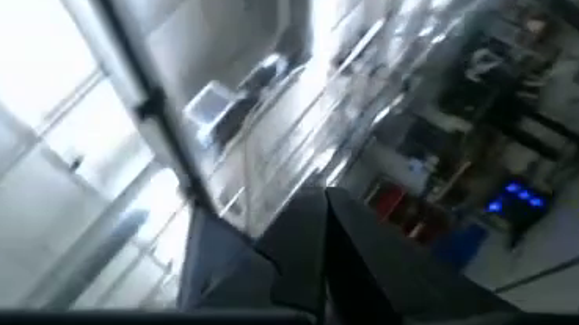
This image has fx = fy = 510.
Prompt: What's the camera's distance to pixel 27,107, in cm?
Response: 202.5 centimetres.

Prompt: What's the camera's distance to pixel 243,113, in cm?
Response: 341.6 centimetres.

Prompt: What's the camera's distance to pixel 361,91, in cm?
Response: 447.5 centimetres.

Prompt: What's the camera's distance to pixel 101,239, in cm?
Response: 284.9 centimetres.

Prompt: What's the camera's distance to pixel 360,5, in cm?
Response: 366.3 centimetres.

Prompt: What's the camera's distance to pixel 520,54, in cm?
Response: 449.1 centimetres.

